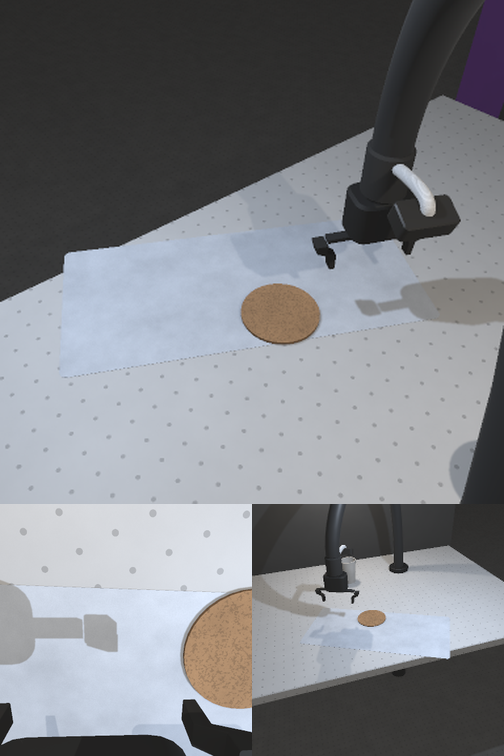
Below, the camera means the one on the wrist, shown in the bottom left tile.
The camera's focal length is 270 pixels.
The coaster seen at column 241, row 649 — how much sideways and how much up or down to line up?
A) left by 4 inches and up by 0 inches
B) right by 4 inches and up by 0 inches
B)

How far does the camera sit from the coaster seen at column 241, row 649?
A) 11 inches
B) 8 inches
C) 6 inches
B)

